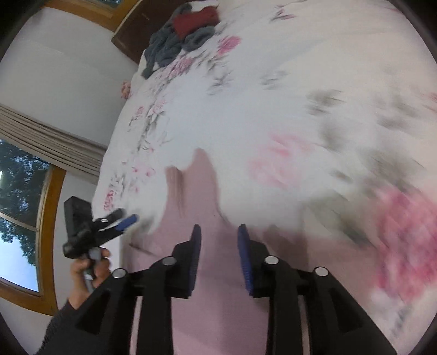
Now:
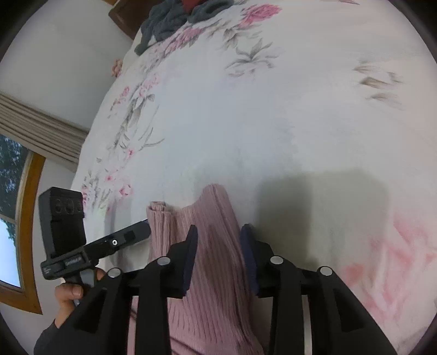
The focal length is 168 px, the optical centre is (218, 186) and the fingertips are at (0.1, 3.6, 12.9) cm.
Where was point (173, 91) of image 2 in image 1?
[178, 108]
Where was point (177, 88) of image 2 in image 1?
[180, 105]
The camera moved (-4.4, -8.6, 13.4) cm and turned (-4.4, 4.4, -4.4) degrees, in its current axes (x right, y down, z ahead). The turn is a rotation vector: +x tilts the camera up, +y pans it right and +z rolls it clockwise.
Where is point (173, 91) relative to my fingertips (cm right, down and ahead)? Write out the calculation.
Match in image 1: (178, 108)
Lens distortion: too large to triangulate
Depth ≈ 26.5 cm
Right of the camera ≈ -8.4 cm
Down from the camera ≈ -17.3 cm
From the fingertips = (right, down, depth) − fingertips = (-8.4, -17.3, 26.5) − (0.1, 3.6, 12.9) = (-8.5, -20.9, 13.6) cm
If I closed now, would that point be between the fingertips? no
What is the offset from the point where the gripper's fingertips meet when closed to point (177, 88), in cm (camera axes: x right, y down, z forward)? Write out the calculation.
Match in image 1: (180, 105)
Lens distortion: too large to triangulate
Depth ≈ 25.8 cm
Right of the camera ≈ -7.3 cm
Down from the camera ≈ -17.7 cm
From the fingertips = (right, down, depth) − fingertips = (-7.3, -17.7, 25.8) − (0.1, 3.6, 12.9) = (-7.4, -21.3, 12.9) cm
If I closed now, would that point be between the fingertips? no
